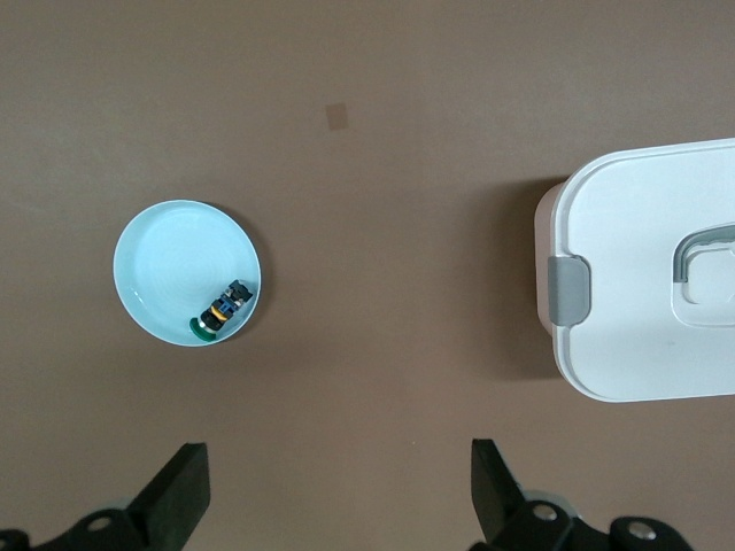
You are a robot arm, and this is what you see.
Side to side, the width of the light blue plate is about 18 centimetres.
